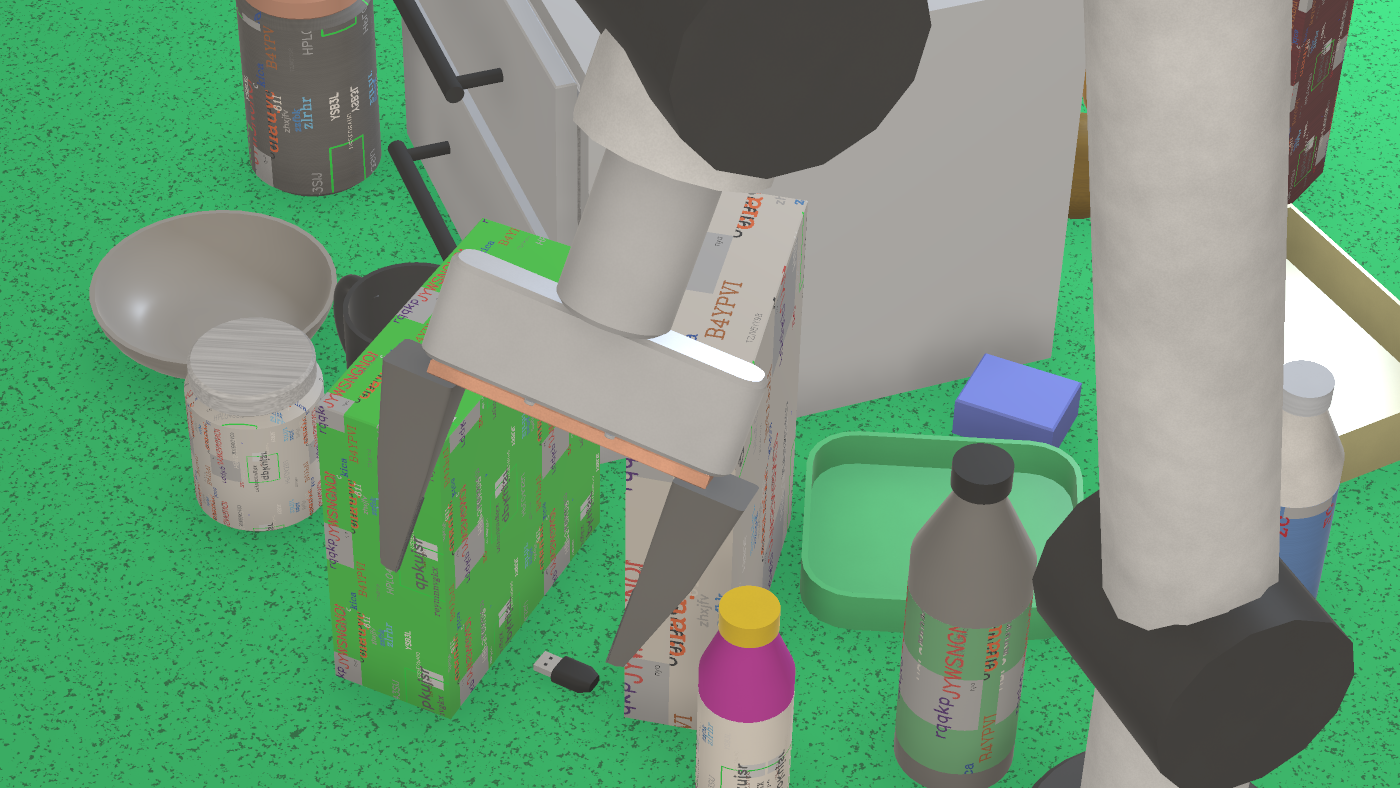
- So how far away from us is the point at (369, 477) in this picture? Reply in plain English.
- Around 1.61 m.
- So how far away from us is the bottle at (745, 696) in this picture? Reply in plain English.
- Around 1.57 m.
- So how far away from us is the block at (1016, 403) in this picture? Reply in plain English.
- Around 1.86 m.
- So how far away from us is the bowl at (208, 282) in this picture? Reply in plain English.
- Around 1.96 m.
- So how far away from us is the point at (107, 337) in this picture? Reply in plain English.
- Around 1.92 m.
